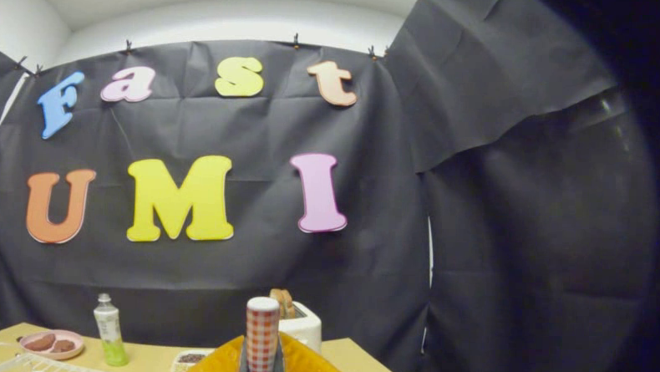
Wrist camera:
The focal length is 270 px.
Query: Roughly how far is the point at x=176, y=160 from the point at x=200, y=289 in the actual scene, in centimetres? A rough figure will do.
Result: 51 cm.
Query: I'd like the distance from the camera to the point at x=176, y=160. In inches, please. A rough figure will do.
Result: 32 in.
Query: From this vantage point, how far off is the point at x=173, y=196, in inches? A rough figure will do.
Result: 31 in.
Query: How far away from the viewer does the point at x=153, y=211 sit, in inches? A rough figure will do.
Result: 29 in.
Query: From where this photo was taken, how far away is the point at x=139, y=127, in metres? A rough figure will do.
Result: 0.80 m.
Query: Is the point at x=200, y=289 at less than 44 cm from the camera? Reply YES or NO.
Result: NO.
